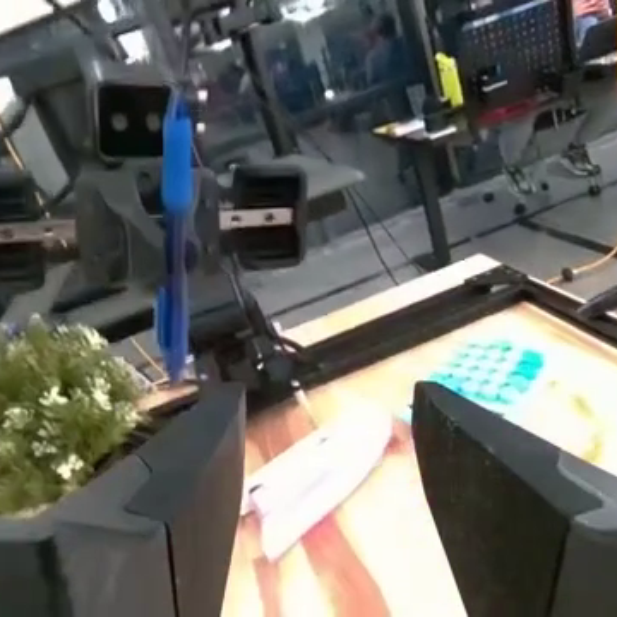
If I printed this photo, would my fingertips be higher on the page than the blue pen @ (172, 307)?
No.
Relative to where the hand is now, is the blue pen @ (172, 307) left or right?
Should be left.
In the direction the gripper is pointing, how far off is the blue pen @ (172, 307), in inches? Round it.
Around 6 inches to go.
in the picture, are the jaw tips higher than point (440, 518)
Yes.
